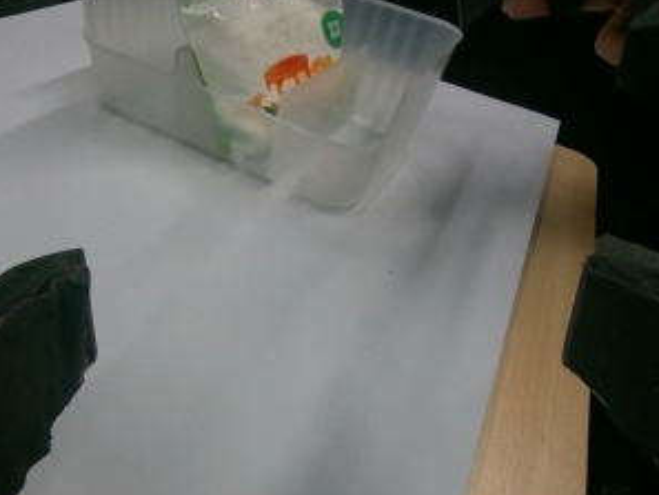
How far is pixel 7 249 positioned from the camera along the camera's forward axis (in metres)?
0.228

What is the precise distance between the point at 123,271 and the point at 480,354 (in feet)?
0.604

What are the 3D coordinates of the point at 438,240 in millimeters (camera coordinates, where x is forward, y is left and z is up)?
(310, -67, 4)

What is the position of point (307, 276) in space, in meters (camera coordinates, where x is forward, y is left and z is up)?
(0.261, 0.013, -0.016)

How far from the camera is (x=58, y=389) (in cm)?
7.6

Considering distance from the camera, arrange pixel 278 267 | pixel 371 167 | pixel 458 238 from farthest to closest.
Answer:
pixel 458 238, pixel 371 167, pixel 278 267

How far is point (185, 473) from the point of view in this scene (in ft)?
0.561

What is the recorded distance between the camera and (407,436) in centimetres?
20.4

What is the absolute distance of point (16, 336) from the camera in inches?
2.52

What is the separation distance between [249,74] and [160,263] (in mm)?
132

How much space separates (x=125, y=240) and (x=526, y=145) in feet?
1.156

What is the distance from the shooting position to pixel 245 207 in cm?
29.4

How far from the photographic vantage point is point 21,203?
0.255m

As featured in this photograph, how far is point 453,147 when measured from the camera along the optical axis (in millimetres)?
409

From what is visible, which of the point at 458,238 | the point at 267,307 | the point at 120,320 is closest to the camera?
the point at 120,320

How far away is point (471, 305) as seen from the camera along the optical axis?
0.273 metres

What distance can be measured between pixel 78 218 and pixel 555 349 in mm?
280

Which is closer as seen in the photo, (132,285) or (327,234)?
(132,285)

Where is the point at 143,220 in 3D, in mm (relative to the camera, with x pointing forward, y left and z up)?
(265, 106, 15)

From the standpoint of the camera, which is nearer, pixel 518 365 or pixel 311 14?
pixel 518 365

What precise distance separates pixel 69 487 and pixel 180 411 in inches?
1.82

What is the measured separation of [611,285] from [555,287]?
0.279 m

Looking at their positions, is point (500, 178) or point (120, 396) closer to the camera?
point (120, 396)
